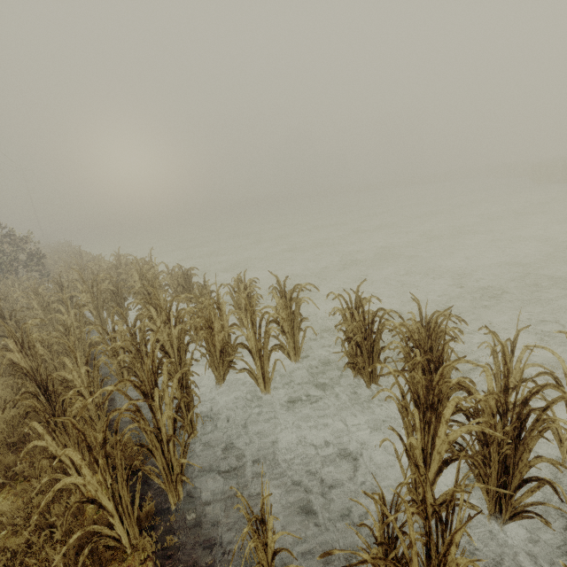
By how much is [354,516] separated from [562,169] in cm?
3404

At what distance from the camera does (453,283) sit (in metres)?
8.60

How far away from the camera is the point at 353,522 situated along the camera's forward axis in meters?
2.92

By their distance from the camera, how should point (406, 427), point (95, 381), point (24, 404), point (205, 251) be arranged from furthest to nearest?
point (205, 251), point (24, 404), point (95, 381), point (406, 427)

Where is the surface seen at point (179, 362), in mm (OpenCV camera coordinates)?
(-1890, 1440, 5148)

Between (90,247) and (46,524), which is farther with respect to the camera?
(90,247)

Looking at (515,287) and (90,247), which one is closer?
(515,287)

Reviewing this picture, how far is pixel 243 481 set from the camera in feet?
11.4

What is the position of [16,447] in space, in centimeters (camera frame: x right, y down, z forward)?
(-410, 252, 436)

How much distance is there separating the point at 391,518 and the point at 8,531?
4.31 meters

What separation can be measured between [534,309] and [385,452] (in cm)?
548

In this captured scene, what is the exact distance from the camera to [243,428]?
4320 millimetres

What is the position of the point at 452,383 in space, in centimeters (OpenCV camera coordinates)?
(150, 89, 252)

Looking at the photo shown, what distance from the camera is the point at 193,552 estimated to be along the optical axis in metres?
2.79

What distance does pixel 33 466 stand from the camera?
3.91 m

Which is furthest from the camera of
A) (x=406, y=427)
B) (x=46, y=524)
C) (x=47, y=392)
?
(x=47, y=392)

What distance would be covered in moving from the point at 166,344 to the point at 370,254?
1050 cm

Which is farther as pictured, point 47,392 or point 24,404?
point 24,404

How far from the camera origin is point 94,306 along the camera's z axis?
7688 millimetres

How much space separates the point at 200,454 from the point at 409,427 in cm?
288

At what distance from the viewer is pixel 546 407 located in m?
2.18

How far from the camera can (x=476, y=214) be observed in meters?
18.6
